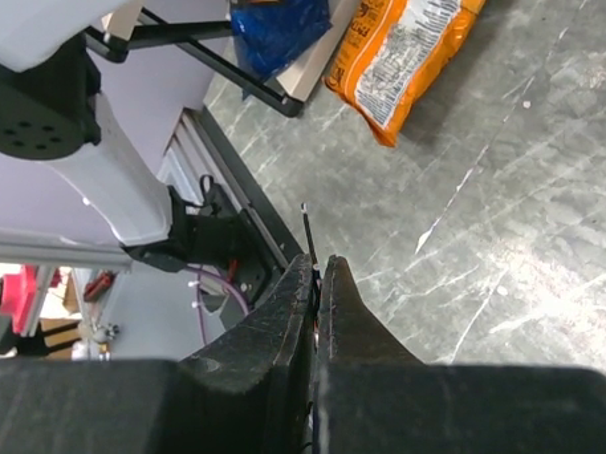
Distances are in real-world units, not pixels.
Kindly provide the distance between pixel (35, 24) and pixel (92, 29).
Roughly 20.5 centimeters
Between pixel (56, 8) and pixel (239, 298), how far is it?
Roughly 41.4 centimeters
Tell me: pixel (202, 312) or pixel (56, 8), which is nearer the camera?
Pixel (56, 8)
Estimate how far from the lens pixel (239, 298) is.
Roughly 64.5 centimeters
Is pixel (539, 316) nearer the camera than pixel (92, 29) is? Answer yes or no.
Yes
